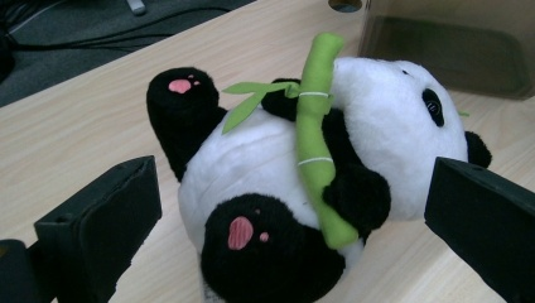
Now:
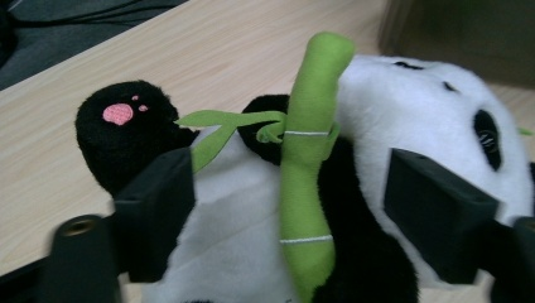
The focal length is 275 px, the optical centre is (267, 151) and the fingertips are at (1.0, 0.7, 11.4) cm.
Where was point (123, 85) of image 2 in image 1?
[180, 69]
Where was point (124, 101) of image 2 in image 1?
[183, 78]
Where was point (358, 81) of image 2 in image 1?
[346, 68]
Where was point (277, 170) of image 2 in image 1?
[292, 123]
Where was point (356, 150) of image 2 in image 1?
[346, 114]
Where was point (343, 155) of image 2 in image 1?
[337, 119]
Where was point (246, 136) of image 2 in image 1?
[269, 104]
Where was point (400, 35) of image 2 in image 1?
[374, 52]
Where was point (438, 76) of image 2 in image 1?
[398, 65]
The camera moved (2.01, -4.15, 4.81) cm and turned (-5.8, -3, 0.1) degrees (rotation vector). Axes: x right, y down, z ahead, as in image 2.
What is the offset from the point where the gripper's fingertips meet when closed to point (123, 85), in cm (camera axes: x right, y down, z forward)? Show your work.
Match in image 1: (180, 69)
Lens distortion: small
Without the rotation = (180, 69) rotated by (5.8, 3, -0.1) degrees = (193, 39)
Disparity in x = 193 - 123 = 70 px
Pixels from centre = 193 - 267 = -74 px
Depth = (focal length * move right - pixels from centre * move ahead) / disparity = (275 * 2.01 - (-74) * 4.81) / 70 = (552.75 - (-355.94)) / 70 = 908.69 / 70 = 13.0 cm
Right of the camera = (x - centre x) * depth / focal length = (123 - 267) * 13.0 / 275 = -6.8 cm
Down from the camera = (y - centre y) * depth / focal length = (85 - 151) * 13.0 / 275 = -3.1 cm
From the fingertips = (right, down, depth) - fingertips = (-6.8, -3.1, 13.0) - (1.0, 0.7, 11.4) = (-7.8, -3.8, 1.6) cm
Is that point where the fingertips would close? no
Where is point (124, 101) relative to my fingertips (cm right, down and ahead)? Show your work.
Match in image 1: (183, 78)
Lens distortion: small
Without the rotation = (183, 78) rotated by (5.8, 3, -0.1) degrees = (196, 49)
Disparity in x = 196 - 124 = 72 px
Pixels from centre = 196 - 267 = -71 px
Depth = (focal length * move right - pixels from centre * move ahead) / disparity = (275 * 2.01 - (-71) * 4.81) / 72 = (552.75 - (-341.51)) / 72 = 894.26 / 72 = 12.4 cm
Right of the camera = (x - centre x) * depth / focal length = (124 - 267) * 12.4 / 275 = -6.4 cm
Down from the camera = (y - centre y) * depth / focal length = (101 - 151) * 12.4 / 275 = -2.3 cm
From the fingertips = (right, down, depth) - fingertips = (-6.4, -2.3, 12.4) - (1.0, 0.7, 11.4) = (-7.4, -3.0, 1.0) cm
Is that point where the fingertips would close? no
